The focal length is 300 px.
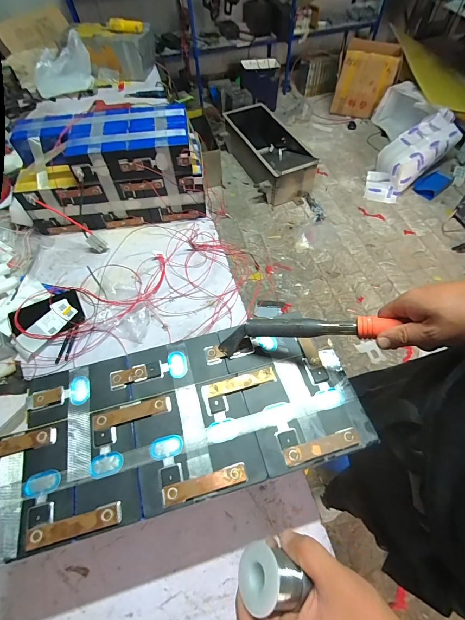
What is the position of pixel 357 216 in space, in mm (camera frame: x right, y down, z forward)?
(788, -591, 1931)

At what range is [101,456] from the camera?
0.397 meters

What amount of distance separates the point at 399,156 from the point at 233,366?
205.4 cm

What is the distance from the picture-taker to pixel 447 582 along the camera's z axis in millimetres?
286

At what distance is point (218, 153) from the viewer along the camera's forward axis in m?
1.949

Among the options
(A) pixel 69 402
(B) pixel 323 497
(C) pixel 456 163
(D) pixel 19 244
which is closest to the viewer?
(A) pixel 69 402

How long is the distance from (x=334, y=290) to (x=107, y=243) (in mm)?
1190

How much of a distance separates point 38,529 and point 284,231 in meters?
1.773

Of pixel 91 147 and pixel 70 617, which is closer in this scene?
pixel 70 617

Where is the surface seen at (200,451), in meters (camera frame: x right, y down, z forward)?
(-0.043, 0.190, 0.402)

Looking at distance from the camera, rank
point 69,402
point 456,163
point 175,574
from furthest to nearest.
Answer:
point 456,163 → point 175,574 → point 69,402

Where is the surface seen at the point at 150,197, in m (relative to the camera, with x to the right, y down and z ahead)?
(-0.226, -0.311, 0.836)

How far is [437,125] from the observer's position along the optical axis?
1.964 metres

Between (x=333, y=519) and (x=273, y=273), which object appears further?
(x=273, y=273)

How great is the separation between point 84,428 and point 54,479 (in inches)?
2.61

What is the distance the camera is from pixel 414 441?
34.8 centimetres

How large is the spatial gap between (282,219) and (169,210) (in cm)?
119.2

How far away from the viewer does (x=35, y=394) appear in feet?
1.449

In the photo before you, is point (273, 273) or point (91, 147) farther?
point (273, 273)

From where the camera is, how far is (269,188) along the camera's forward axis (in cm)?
188.5

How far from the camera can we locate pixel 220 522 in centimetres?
52.8

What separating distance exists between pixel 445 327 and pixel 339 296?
4.371ft

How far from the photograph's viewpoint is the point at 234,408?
16.95 inches
